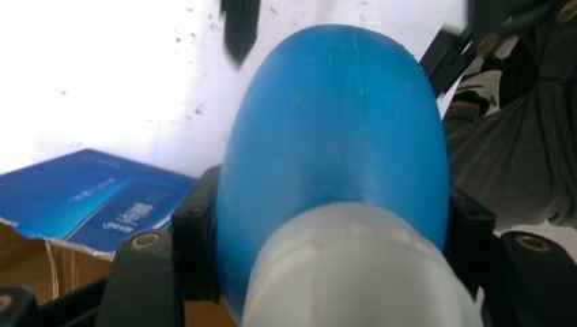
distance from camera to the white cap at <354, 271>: 5cm
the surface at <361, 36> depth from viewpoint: 9cm
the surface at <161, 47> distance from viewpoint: 31cm
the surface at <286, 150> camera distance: 7cm
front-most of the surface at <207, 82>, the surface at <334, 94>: the surface at <334, 94>
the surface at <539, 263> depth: 6cm
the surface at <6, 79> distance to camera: 33cm
